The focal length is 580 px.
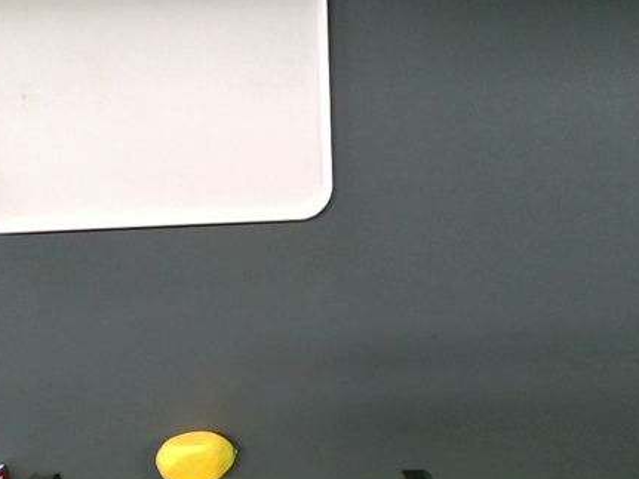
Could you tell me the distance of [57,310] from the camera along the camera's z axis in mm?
594

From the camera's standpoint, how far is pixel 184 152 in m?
0.589

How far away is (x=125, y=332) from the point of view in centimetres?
60.0

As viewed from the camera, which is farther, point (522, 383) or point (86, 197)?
point (522, 383)

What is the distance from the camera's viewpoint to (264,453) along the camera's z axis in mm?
619

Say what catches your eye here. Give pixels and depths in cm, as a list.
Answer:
- cream-white tray (140,82): 58.2 cm
- lemon (194,457): 58.0 cm

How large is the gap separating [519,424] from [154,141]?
0.495 meters

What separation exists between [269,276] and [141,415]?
0.693 feet

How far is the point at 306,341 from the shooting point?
613mm

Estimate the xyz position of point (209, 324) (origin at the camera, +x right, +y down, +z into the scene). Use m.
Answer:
(-0.118, 0.091, 0.605)

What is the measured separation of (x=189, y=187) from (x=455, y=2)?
0.321 meters

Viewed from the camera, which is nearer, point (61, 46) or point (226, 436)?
point (61, 46)

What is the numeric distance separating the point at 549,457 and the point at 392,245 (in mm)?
296

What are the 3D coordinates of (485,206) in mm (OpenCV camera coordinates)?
(169, -32, 614)

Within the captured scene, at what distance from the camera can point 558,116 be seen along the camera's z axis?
2.007 ft

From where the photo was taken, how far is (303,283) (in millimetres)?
608

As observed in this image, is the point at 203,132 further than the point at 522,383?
No

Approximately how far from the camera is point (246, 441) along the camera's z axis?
2.025 ft
